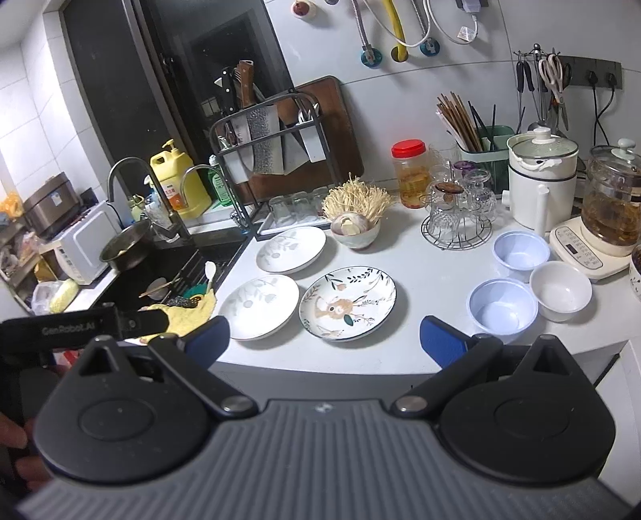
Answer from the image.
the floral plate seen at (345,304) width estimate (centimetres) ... 18
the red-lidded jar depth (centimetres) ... 71
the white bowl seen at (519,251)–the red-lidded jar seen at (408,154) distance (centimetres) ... 36
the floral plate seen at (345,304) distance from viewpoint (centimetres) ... 55
